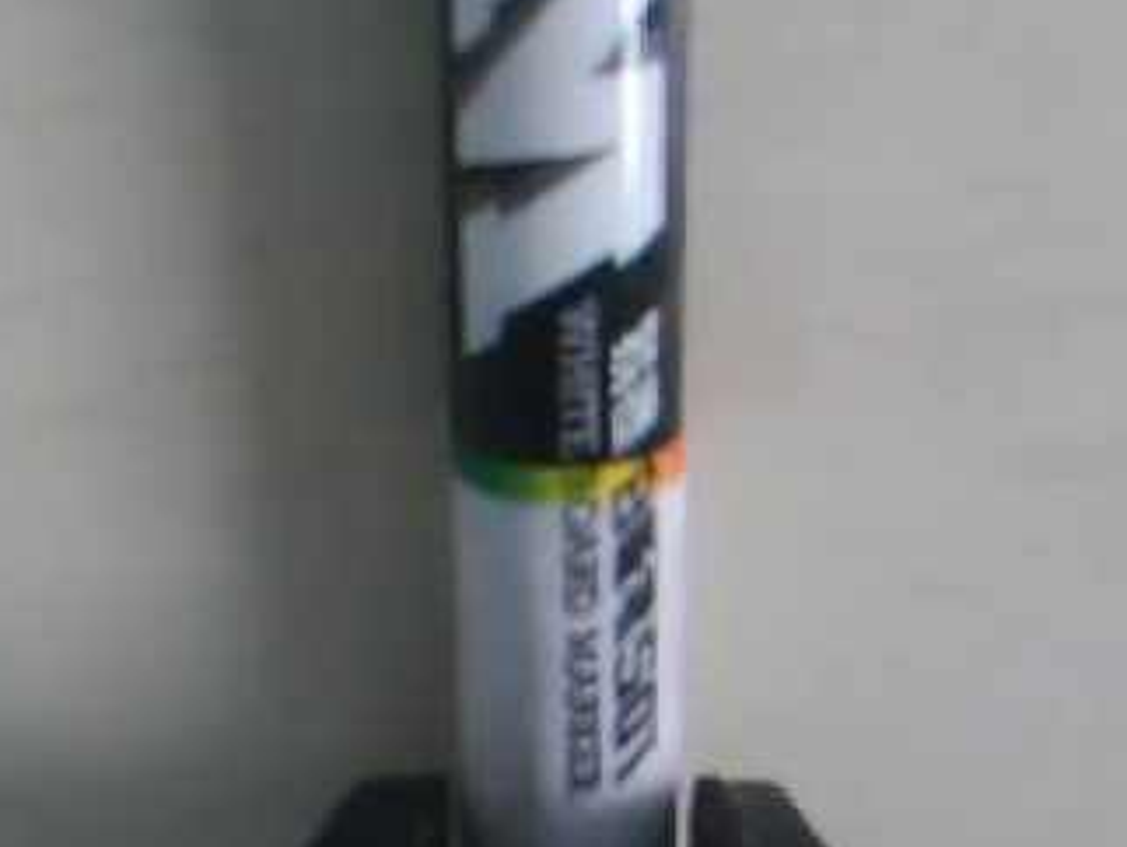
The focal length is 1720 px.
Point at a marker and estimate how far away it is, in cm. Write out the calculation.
Position in the image: (568, 561)
Endpoints: (456, 514), (684, 514)
Size in the image = 684 - 456 = 228 px
True size ~ 1.3 cm
Depth = focal length * true size / size in the image = 1720 * 1.3 / 228 = 9.8 cm
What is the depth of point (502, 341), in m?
0.094
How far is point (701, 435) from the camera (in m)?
0.117
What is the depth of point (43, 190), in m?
0.108
